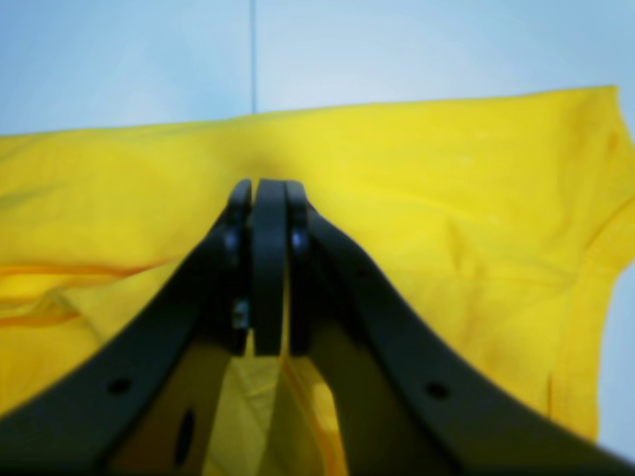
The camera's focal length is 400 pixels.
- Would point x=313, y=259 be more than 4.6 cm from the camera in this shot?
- Yes
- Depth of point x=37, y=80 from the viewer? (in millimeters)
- 225 mm
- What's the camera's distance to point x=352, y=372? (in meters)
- 0.076 m
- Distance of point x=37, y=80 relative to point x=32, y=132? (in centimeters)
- 3.3 cm
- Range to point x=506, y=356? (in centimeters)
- 16.7 cm
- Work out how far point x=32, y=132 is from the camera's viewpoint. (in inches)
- 8.7 in
